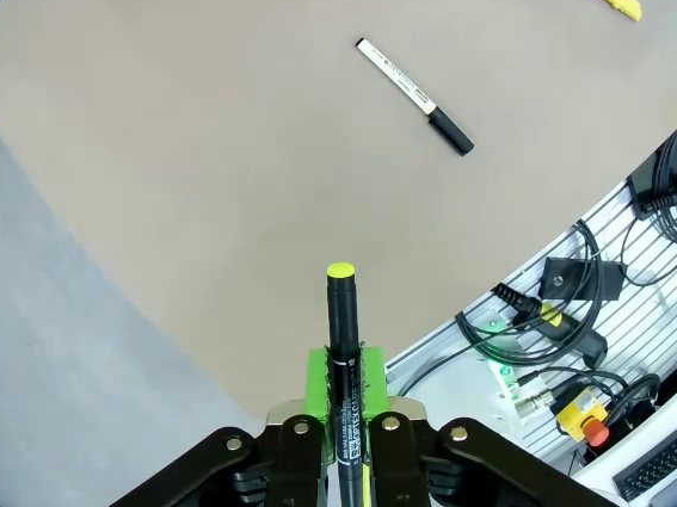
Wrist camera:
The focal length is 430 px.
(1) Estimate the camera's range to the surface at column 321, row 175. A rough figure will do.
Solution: 384 millimeters
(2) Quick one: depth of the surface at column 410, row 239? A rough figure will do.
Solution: 406 millimeters
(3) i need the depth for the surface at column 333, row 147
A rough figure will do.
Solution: 376 millimeters
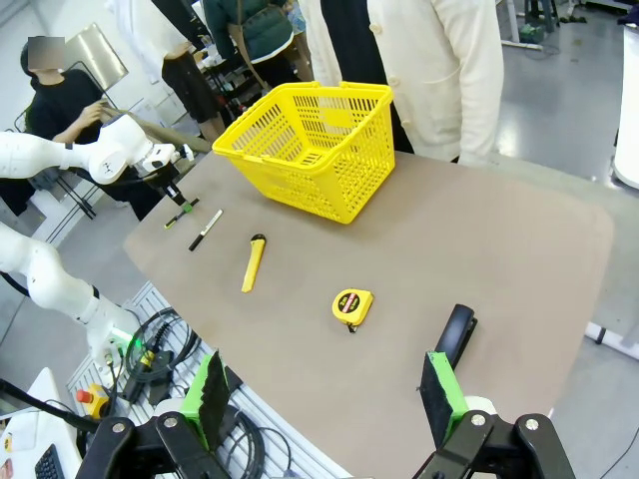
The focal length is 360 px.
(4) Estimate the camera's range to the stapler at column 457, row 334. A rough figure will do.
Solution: 449 millimeters
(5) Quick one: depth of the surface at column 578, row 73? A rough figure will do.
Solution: 1853 millimeters
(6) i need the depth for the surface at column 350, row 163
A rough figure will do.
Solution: 629 millimeters
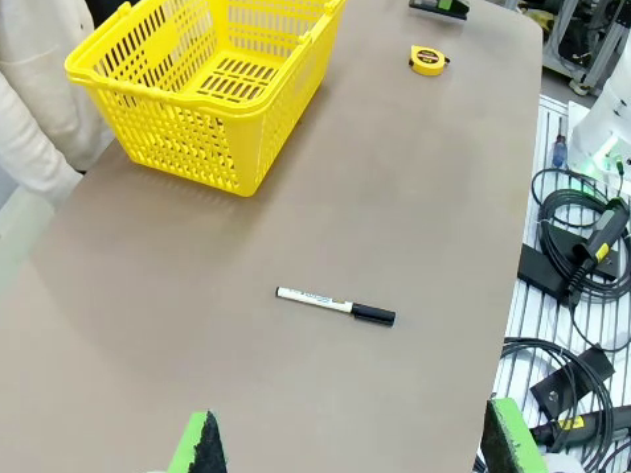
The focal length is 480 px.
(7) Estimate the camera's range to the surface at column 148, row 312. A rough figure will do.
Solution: 521 millimeters
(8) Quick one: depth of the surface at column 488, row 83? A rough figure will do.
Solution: 783 millimeters
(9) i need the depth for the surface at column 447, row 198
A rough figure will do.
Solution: 632 millimeters
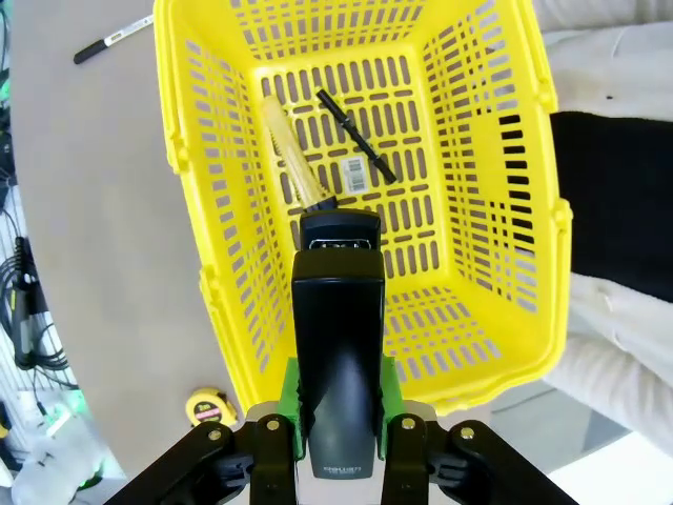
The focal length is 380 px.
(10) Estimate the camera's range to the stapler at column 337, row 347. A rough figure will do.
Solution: 120 millimeters
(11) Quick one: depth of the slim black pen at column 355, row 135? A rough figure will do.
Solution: 324 millimeters
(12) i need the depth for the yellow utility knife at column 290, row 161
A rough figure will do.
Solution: 323 millimeters
